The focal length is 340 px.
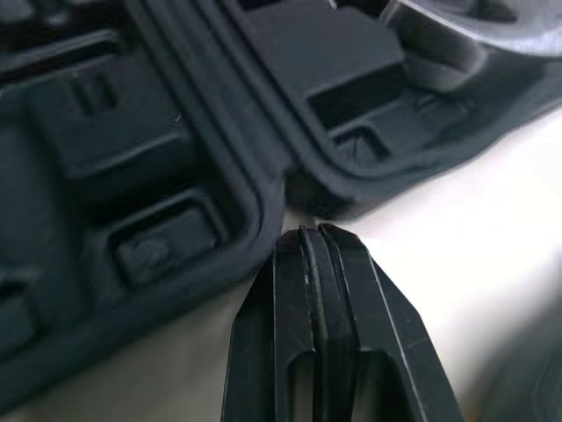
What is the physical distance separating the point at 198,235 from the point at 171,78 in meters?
0.044

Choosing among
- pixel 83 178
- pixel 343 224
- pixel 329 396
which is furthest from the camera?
pixel 343 224

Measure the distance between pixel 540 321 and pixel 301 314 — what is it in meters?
0.090

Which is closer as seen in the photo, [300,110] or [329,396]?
[329,396]

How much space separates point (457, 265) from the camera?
0.357ft

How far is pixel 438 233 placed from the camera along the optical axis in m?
0.112

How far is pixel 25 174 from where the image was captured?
0.084 meters

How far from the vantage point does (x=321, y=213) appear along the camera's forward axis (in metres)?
0.099

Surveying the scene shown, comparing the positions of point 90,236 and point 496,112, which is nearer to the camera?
point 90,236

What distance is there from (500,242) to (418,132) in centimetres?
4.6

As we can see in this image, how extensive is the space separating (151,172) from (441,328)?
0.092 metres

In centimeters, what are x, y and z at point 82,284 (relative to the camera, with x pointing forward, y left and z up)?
(7.9, 4.5, -1.7)

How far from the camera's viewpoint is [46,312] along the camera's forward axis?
76 millimetres

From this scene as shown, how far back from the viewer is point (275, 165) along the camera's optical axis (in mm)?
85

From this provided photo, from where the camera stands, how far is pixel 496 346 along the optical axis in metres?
0.100

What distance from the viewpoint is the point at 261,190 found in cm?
8.2

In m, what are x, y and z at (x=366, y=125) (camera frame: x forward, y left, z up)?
(0.110, -0.028, 0.027)

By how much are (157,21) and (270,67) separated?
36mm

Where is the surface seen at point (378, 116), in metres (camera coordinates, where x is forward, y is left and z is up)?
(0.113, -0.033, 0.031)

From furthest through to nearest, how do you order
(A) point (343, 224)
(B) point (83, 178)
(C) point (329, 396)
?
1. (A) point (343, 224)
2. (B) point (83, 178)
3. (C) point (329, 396)

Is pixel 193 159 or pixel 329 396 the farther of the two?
pixel 193 159

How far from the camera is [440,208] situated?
0.115 metres

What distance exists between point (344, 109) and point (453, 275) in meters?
0.062
